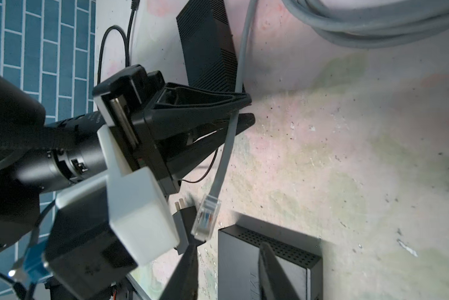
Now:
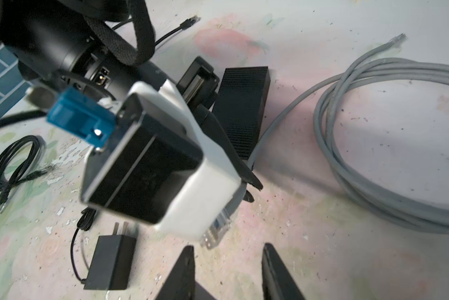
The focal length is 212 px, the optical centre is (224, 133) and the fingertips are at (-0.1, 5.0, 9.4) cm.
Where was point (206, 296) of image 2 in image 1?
[255, 221]
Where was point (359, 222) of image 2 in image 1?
[362, 76]
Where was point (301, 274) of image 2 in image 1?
[321, 165]
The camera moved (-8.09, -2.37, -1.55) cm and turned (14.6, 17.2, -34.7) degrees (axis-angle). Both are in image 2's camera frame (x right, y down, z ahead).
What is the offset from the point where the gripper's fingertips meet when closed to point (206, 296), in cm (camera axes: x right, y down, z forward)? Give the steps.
Same point in image 1: (255, 221)
Lens distortion: small
Without the rotation = (255, 221) rotated by (-14.6, -17.2, 34.7) degrees = (108, 278)
Disparity in x = 108 - 206 = -98 px
Pixels from centre = 108 - 224 = -116 px
Depth = (focal length * move right - pixels from centre * move ahead) / disparity = (212 * (-8.09) - (-116) * (-1.55)) / (-98) = (-1715.08 - 179.8) / (-98) = -1894.88 / (-98) = 19.3 cm
Right of the camera: about -1.7 cm
Down from the camera: about 13.8 cm
From the fingertips = (right, down, depth) - fingertips = (-1.7, 13.8, 19.3) - (-0.1, 5.0, 9.4) = (-1.6, 8.8, 9.9) cm
Would the fingertips close on that exact spot? no
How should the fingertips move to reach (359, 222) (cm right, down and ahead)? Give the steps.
Same point in image 1: (362, 76)
Lens distortion: small
Without the rotation = (362, 76) rotated by (-14.6, -17.2, 34.7) degrees = (280, 192)
Disparity in x = 280 - 359 = -79 px
Pixels from centre = 280 - 224 = 56 px
Depth = (focal length * move right - pixels from centre * move ahead) / disparity = (212 * (-8.09) - 56 * (-1.55)) / (-79) = (-1715.08 - (-86.8)) / (-79) = -1628.28 / (-79) = 20.6 cm
Right of the camera: about 13.2 cm
Down from the camera: about 8.1 cm
From the fingertips = (right, down, depth) - fingertips = (13.2, 8.1, 20.6) - (-0.1, 5.0, 9.4) = (13.3, 3.1, 11.2) cm
Would the fingertips close on that exact spot? no
